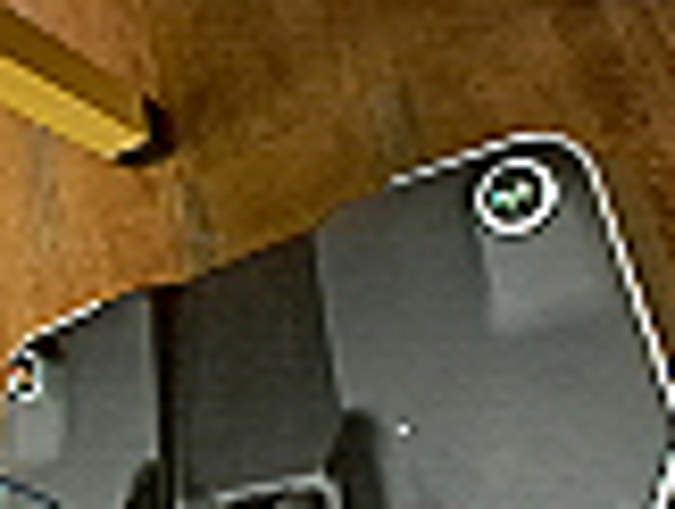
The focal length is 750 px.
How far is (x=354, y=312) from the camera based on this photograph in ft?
1.998

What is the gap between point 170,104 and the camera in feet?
3.709

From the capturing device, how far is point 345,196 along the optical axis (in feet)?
3.137

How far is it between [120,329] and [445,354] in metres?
0.341

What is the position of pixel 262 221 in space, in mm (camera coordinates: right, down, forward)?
(-102, -45, 1010)

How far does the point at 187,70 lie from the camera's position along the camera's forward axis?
1.130 m

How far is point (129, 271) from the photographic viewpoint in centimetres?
110.6

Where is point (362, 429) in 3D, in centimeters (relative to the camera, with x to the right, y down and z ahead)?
(1.8, 13.2, 56.9)

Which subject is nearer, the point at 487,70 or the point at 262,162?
the point at 487,70

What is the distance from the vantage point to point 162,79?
1.151 m

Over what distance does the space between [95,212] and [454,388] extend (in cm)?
78.7

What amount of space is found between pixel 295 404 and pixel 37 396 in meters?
0.307

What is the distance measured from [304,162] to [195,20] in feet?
1.063

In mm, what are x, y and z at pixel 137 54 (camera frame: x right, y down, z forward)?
(-321, -321, 1189)

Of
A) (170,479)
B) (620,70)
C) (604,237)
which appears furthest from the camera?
(620,70)

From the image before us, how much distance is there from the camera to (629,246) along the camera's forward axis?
0.539m

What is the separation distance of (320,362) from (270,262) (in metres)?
0.128

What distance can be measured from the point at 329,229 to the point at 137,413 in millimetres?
251

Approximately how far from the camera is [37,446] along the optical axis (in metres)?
0.742

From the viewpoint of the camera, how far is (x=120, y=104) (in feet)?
3.286

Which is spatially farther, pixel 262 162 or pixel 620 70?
pixel 262 162

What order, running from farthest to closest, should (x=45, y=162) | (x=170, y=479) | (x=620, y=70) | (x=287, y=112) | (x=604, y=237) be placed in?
(x=45, y=162)
(x=287, y=112)
(x=620, y=70)
(x=170, y=479)
(x=604, y=237)
